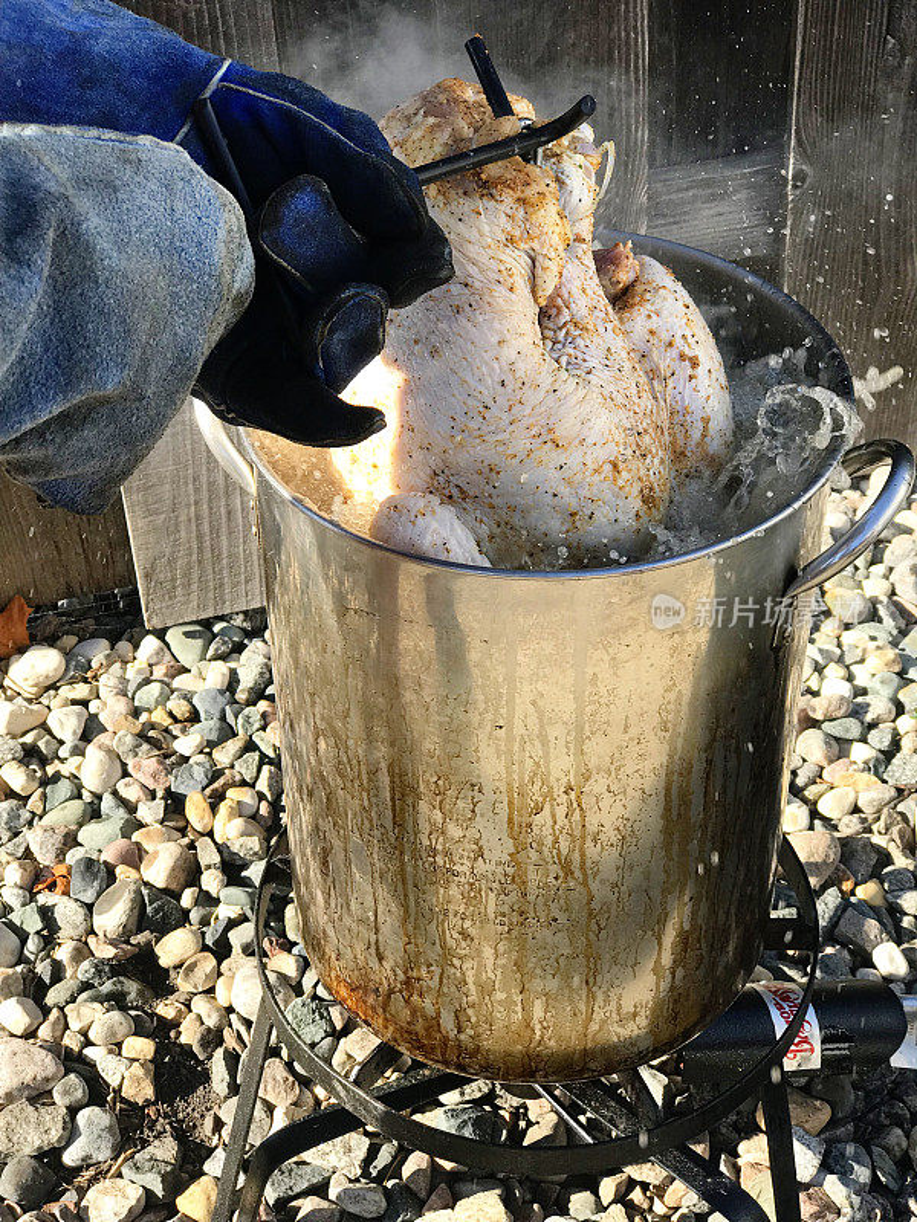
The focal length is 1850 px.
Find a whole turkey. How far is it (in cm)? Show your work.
Position in the image: (537, 364)
Edges: (477, 89), (569, 565)
Apparent size = √((569 − 477)² + (565 − 89)²) = 485 px
Actual size ≈ 27.9 cm
Depth = focal length × actual size ÷ apparent size = 1850 × 27.9 ÷ 485 = 106.4 cm
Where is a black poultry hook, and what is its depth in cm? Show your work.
Position in the image: (503, 110)
Edges: (414, 170), (590, 93)
Apparent size = √((590 − 414)² + (170 − 93)²) = 192 px
Actual size ≈ 10.2 cm
Depth = focal length × actual size ÷ apparent size = 1850 × 10.2 ÷ 192 = 98.3 cm
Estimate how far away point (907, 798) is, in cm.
147.7
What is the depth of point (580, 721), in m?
0.927
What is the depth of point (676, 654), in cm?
92.4
